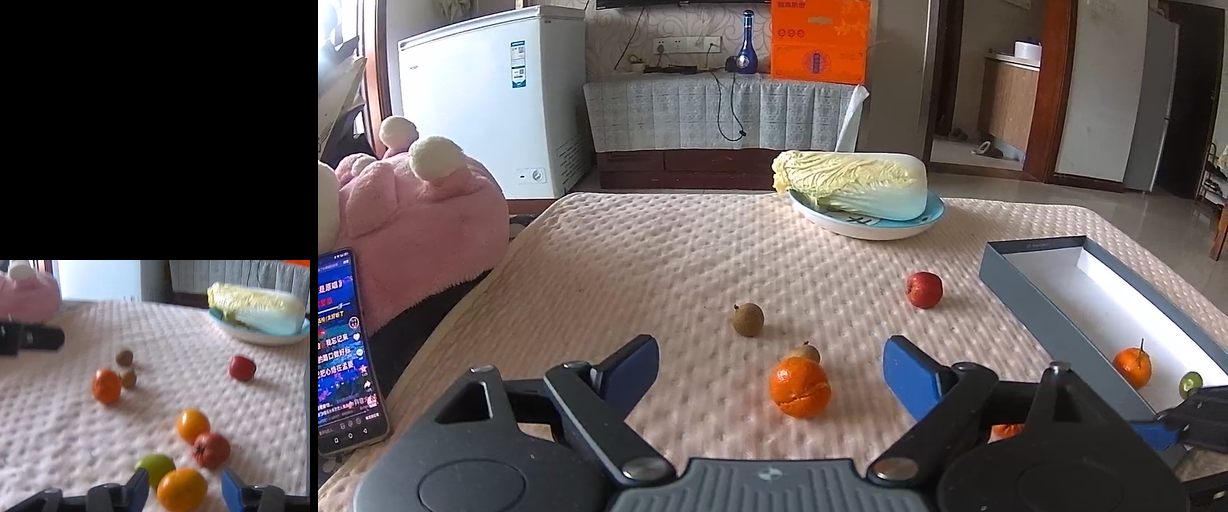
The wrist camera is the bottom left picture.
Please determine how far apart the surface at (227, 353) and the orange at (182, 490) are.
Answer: 285 mm
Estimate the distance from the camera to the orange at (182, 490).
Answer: 176 mm
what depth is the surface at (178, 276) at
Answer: 1888 mm
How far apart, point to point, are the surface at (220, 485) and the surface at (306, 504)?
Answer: 139 mm
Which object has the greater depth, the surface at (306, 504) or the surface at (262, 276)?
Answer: the surface at (262, 276)
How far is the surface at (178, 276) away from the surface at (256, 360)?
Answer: 1683 mm
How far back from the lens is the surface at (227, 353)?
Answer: 415 mm
